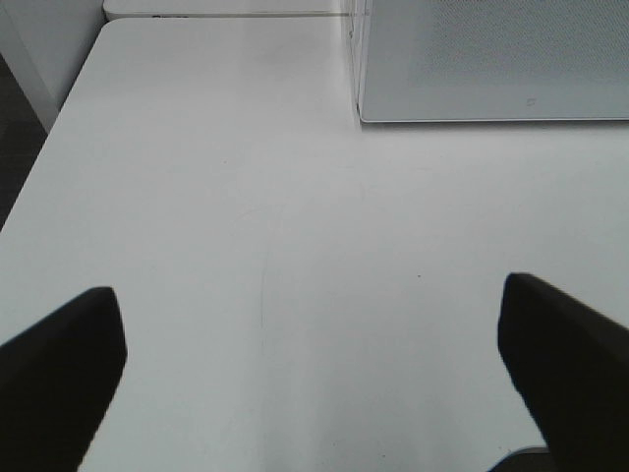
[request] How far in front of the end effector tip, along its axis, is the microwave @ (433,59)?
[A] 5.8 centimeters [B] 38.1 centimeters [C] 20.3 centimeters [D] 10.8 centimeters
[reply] [B]
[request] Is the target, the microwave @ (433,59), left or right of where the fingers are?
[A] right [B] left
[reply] [A]
